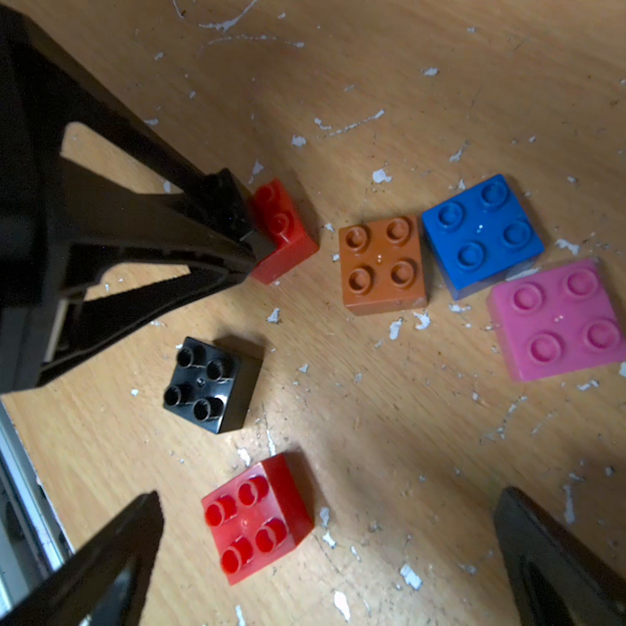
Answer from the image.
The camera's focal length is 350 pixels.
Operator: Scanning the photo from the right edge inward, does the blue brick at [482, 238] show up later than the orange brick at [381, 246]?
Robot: no
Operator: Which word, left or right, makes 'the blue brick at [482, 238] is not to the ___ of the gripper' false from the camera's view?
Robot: right
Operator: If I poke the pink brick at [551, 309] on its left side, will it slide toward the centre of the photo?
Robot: no
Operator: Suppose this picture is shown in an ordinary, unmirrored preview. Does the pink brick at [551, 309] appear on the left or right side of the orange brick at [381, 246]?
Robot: right
